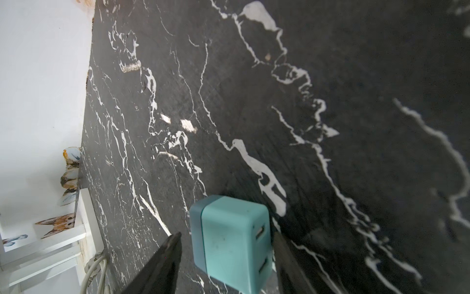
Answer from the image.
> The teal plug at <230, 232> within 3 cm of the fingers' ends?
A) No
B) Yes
B) Yes
